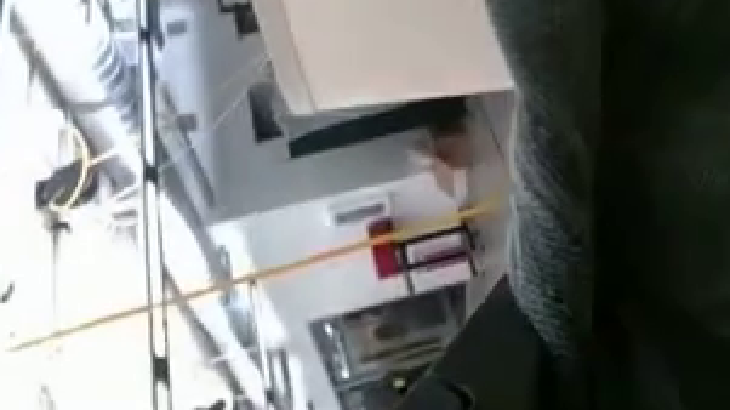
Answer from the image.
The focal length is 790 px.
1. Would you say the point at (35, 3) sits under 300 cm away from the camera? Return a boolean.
False
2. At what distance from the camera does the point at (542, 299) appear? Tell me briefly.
Maybe 8.8 cm.
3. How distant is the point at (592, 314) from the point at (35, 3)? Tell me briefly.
Estimated: 554.8 cm.
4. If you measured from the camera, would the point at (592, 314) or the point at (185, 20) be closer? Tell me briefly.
the point at (592, 314)
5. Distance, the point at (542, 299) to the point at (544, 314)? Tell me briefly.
Somewhere around 0.2 cm.
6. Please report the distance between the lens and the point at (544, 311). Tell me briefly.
8.7 cm or so.
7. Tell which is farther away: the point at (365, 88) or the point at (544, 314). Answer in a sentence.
The point at (365, 88) is the more distant one.
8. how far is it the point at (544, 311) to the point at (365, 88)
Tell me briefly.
About 44.5 cm apart.
